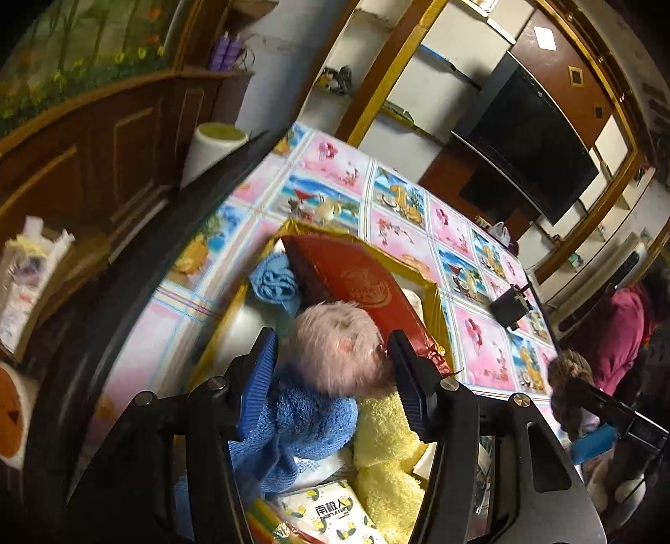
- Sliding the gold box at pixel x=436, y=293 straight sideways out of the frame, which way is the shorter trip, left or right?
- right
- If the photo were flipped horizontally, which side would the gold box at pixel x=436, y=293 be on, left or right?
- left
